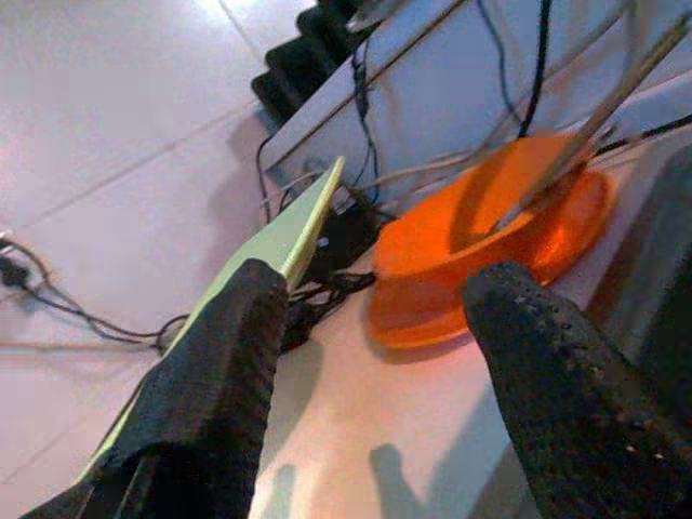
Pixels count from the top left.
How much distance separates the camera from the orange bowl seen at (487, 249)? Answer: around 269 millimetres
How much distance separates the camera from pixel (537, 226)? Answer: around 273 millimetres
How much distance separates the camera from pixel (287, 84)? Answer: around 719 millimetres
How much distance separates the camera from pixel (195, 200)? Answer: around 785 millimetres
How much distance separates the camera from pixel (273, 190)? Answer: around 847 millimetres
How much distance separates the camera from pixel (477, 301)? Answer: around 98 millimetres
